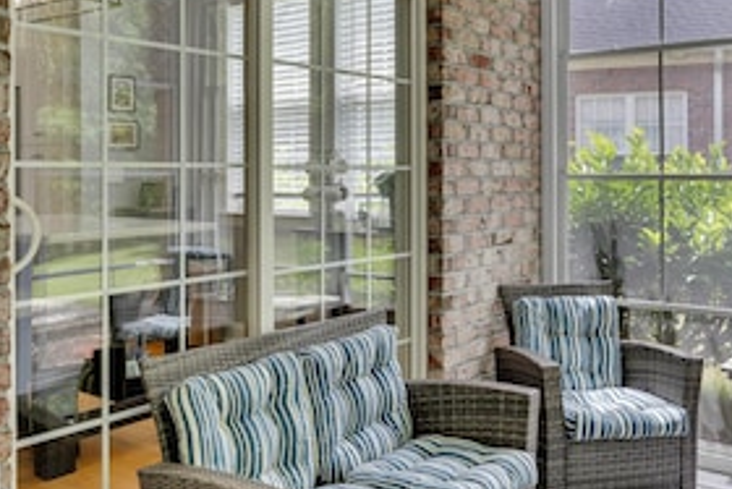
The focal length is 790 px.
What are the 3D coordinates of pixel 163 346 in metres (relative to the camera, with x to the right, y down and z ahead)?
(-0.66, 0.33, 2.65)

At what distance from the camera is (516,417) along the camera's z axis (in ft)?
9.57

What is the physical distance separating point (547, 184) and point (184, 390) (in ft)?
8.73

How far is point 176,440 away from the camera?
2320mm

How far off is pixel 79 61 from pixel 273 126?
0.78m

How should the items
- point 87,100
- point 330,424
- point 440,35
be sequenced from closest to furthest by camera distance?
point 87,100 < point 330,424 < point 440,35

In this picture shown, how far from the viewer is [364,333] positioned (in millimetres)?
3034

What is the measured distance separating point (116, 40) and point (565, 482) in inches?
97.1

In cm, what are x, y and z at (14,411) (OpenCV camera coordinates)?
(-94, 44, 219)

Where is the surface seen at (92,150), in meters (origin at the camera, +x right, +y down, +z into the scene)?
(-0.81, -0.29, 2.36)

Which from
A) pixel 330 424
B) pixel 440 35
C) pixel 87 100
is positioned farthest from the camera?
pixel 440 35

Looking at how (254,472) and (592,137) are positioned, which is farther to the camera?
(592,137)

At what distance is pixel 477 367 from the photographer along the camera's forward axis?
3.93 meters

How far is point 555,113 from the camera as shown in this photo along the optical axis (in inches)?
171

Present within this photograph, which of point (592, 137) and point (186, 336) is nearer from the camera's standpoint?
point (186, 336)

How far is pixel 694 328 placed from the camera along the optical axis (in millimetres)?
3957

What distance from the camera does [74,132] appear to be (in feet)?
7.60

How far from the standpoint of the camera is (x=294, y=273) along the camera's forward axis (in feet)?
10.2

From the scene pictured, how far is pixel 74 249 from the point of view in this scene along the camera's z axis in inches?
92.4

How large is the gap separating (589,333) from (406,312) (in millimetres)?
871

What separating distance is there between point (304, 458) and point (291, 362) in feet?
1.03

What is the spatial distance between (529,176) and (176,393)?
8.41ft
